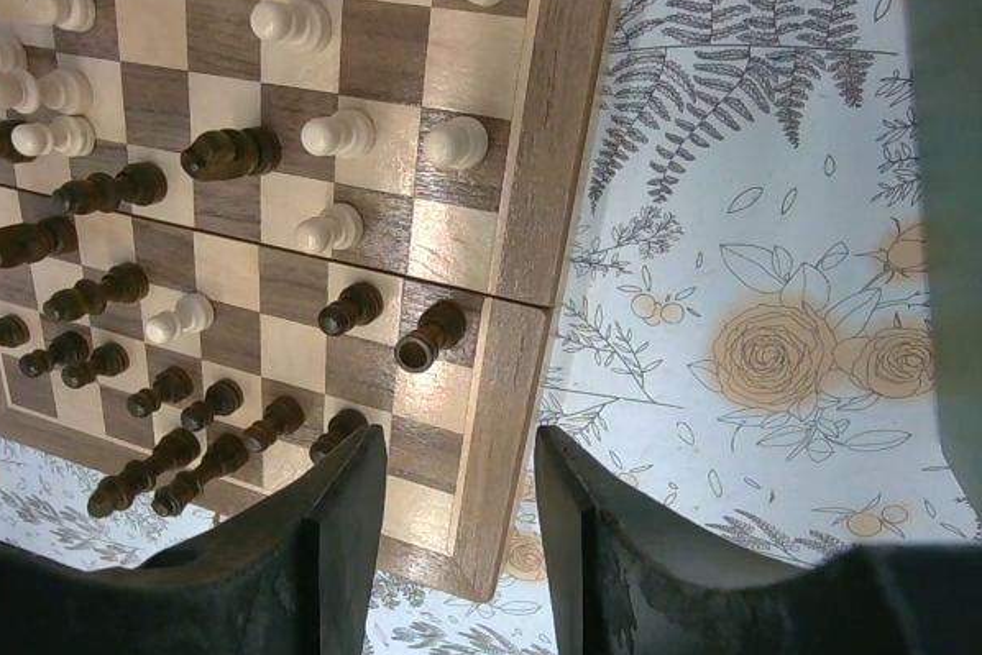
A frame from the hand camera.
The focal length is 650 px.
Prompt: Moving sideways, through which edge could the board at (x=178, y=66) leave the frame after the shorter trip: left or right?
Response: left

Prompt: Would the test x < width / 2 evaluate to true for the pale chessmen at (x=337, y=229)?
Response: yes

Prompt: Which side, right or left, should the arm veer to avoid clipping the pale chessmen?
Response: right

